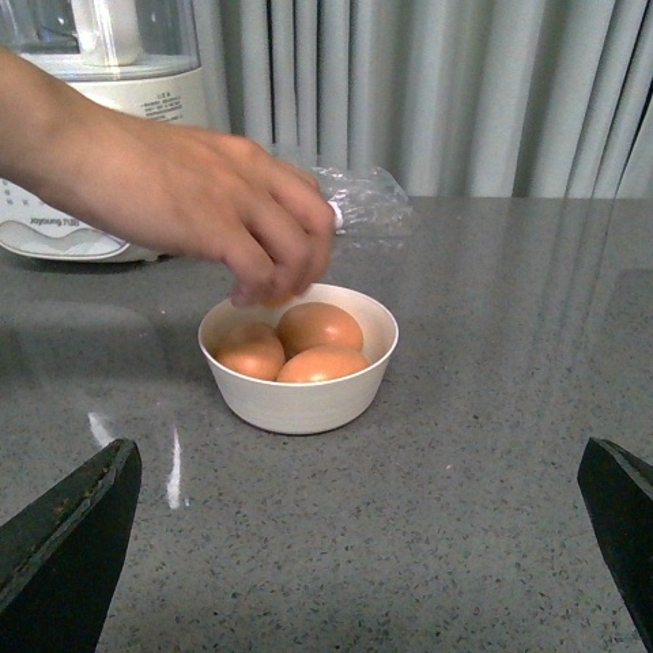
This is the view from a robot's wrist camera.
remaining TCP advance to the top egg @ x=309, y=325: 8.8 inches
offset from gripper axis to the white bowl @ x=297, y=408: 0.5 inches to the left, 4.3 inches down
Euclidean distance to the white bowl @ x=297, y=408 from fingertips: 7.5 inches
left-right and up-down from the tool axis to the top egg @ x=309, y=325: 0.3 inches to the left, 3.9 inches down
